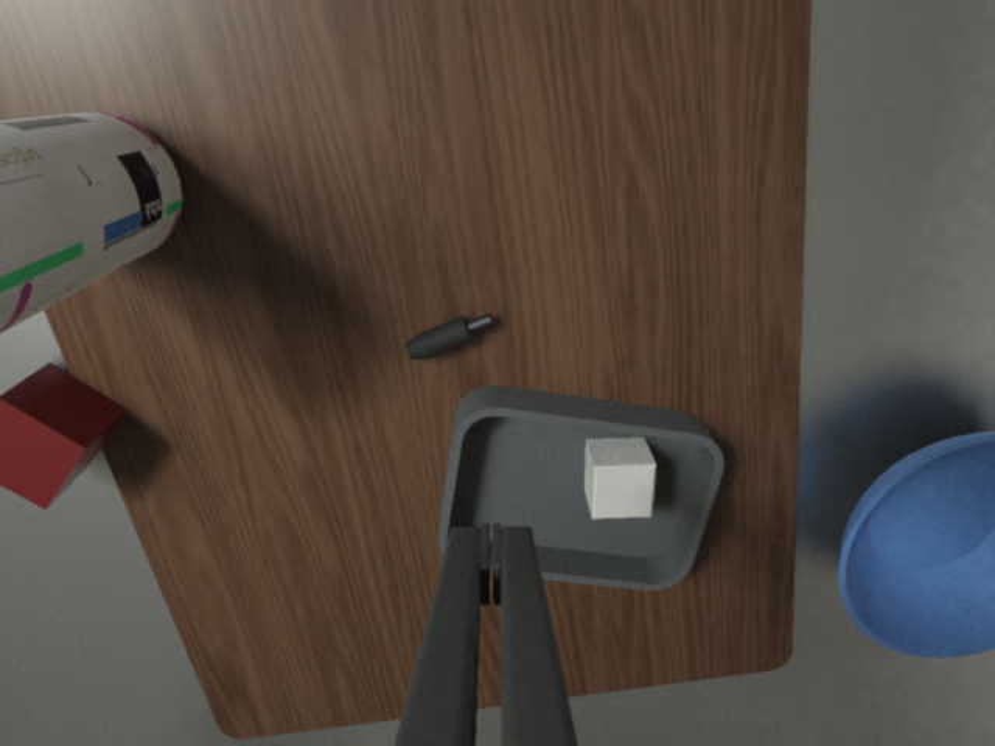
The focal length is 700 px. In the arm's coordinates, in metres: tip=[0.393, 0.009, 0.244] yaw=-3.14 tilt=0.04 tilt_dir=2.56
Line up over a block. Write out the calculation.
Block: pixel (619, 477)
Where the gripper would land: (484, 328)
Offset right in the image ~ 0.055 m
Offset up in the image ~ -0.057 m
Image right, in the arm's axes = (cos(yaw), sin(yaw)) = (cos(-3.14), sin(-3.14)) = (-1.000, -0.002)
Image up, in the arm's axes = (-sin(yaw), cos(yaw)) = (0.002, -1.000)
Move = offset right * image right + offset up * image up = 0.055 * (-1.000, -0.002) + (-0.057) * (0.002, -1.000) = (-0.055, 0.057) m
Target = tip + move = (0.393, 0.009) + (-0.055, 0.057) = (0.338, 0.066) m
Length of the move = sqrt((-0.055)**2 + 0.057**2) = 0.079 m
Lined up to begin with (within 0.02 m)? 0.079 >= 0.02, so no
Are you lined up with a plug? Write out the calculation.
Plug: pixel (446, 336)
Where the gripper would land: (484, 328)
Offset right in the image ~ -0.015 m
Offset up in the image ~ 0.001 m
Image right, in the arm's axes = (cos(yaw), sin(yaw)) = (cos(-3.14), sin(-3.14)) = (-1.000, -0.002)
Image up, in the arm's axes = (-sin(yaw), cos(yaw)) = (0.002, -1.000)
Move = offset right * image right + offset up * image up = -0.015 * (-1.000, -0.002) + 0.001 * (0.002, -1.000) = (0.015, -0.001) m
Target = tip + move = (0.393, 0.009) + (0.015, -0.001) = (0.408, 0.008) m
Length of the move = sqrt(0.015**2 + (-0.001)**2) = 0.015 m
Lined up (within 0.02 m)? 0.015 < 0.02, so yes
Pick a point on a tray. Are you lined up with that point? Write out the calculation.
Tray: pixel (552, 484)
Where the gripper would land: (484, 328)
Offset right in the image ~ 0.030 m
Offset up in the image ~ -0.076 m
Image right, in the arm's axes = (cos(yaw), sin(yaw)) = (cos(-3.14), sin(-3.14)) = (-1.000, -0.002)
Image up, in the arm's axes = (-sin(yaw), cos(yaw)) = (0.002, -1.000)
Move = offset right * image right + offset up * image up = 0.030 * (-1.000, -0.002) + (-0.076) * (0.002, -1.000) = (-0.030, 0.076) m
Target = tip + move = (0.393, 0.009) + (-0.030, 0.076) = (0.363, 0.085) m
Length of the move = sqrt((-0.030)**2 + 0.076**2) = 0.082 m
Lined up (within 0.02 m)? 0.082 >= 0.02, so no
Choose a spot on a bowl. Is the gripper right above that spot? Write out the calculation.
Bowl: pixel (925, 552)
Where the gripper would land: (484, 328)
Offset right in the image ~ 0.214 m
Offset up in the image ~ -0.122 m
Image right, in the arm's axes = (cos(yaw), sin(yaw)) = (cos(-3.14), sin(-3.14)) = (-1.000, -0.002)
Image up, in the arm's axes = (-sin(yaw), cos(yaw)) = (0.002, -1.000)
Move = offset right * image right + offset up * image up = 0.214 * (-1.000, -0.002) + (-0.122) * (0.002, -1.000) = (-0.214, 0.122) m
Target = tip + move = (0.393, 0.009) + (-0.214, 0.122) = (0.179, 0.131) m
Length of the move = sqrt((-0.214)**2 + 0.122**2) = 0.246 m
Lined up (within 0.02 m)? 0.246 >= 0.02, so no
